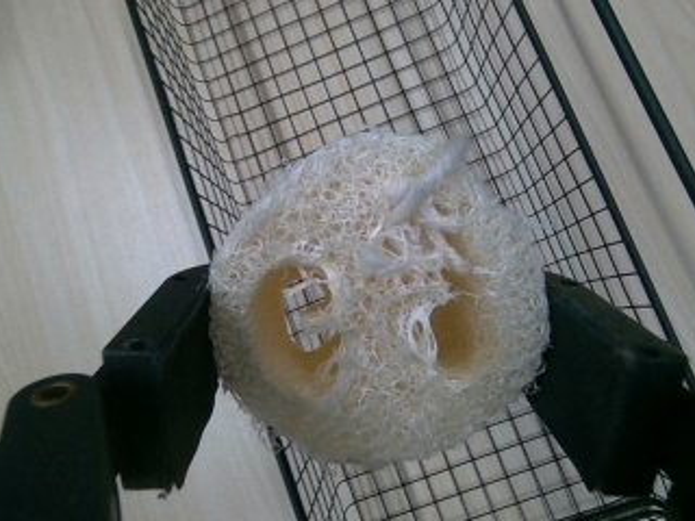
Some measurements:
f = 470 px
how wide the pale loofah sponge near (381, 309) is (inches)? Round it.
roughly 2 in
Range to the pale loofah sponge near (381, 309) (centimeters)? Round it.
roughly 7 cm
